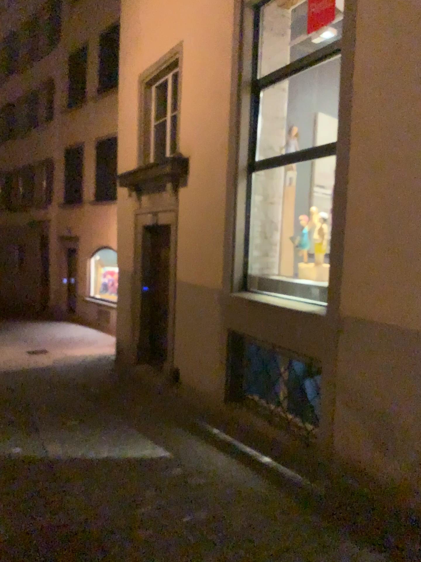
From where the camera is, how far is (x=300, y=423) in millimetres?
4266

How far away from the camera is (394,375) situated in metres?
3.20

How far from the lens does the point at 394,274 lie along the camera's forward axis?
10.5ft

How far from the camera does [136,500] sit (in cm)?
332

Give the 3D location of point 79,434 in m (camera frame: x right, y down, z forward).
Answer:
(-1.25, 1.53, 4.53)

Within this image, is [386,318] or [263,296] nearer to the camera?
[386,318]

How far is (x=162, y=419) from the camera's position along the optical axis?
4953 millimetres

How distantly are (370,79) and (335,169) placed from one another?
67 cm

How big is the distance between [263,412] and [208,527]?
1.90 metres

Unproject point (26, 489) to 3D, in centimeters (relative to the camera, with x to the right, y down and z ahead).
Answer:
(-134, 157, 347)

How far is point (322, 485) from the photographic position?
3.50 m

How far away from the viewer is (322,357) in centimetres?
384

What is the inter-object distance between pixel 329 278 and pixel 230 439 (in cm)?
183

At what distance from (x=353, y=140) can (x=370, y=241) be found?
0.79m

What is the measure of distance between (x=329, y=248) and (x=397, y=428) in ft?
4.57

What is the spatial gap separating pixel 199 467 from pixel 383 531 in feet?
4.83

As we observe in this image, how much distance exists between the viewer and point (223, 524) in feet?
9.85

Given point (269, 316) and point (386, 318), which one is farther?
point (269, 316)

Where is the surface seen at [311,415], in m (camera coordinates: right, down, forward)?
(0.89, 1.22, 4.14)

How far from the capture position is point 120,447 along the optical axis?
4246 millimetres
